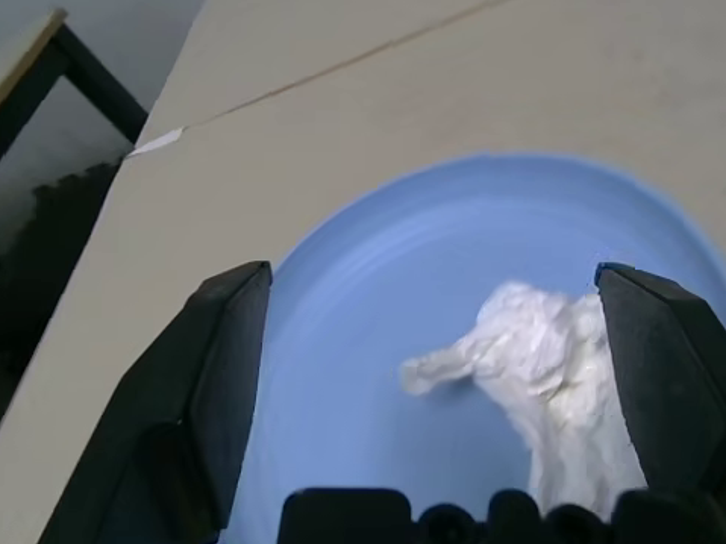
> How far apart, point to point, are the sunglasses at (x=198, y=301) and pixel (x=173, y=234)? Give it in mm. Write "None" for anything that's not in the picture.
None
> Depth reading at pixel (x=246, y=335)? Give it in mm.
Looks like 109 millimetres.
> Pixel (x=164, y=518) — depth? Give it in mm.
About 83 millimetres from the camera.
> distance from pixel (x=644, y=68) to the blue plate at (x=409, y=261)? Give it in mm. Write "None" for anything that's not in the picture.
Roughly 143 millimetres.
